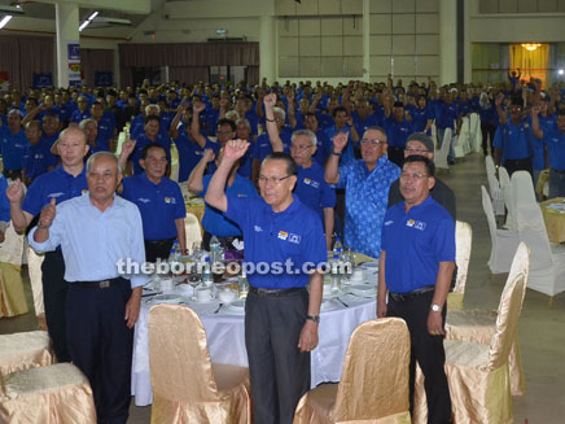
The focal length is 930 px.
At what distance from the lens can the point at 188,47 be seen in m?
34.3

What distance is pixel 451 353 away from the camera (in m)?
5.26

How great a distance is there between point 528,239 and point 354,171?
2.11m

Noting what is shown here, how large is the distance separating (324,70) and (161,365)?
29.0 m

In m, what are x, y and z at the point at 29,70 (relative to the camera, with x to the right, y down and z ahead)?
(-8.11, -4.52, 29.70)

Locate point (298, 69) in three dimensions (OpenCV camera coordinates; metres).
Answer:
(0.58, -5.12, 33.43)

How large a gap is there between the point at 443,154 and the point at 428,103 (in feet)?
9.06

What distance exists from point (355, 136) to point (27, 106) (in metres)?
6.43

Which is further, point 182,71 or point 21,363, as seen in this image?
point 182,71

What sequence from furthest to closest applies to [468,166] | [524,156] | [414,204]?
[468,166] → [524,156] → [414,204]

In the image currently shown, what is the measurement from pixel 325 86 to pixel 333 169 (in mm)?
17788

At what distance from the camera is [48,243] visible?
15.8ft

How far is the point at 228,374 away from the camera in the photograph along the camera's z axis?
489 centimetres

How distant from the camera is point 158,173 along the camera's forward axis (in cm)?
638

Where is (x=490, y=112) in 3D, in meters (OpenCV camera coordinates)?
(4.35, -2.09, 19.52)

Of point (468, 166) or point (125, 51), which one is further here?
point (125, 51)

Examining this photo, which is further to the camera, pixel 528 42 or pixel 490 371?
pixel 528 42

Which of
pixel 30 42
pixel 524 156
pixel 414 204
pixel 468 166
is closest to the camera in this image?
pixel 414 204

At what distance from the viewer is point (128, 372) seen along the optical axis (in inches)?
201

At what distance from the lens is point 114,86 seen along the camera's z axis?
3501 centimetres

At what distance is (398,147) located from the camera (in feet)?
47.2

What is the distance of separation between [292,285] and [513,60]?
2847 centimetres

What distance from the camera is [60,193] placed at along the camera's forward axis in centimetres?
548
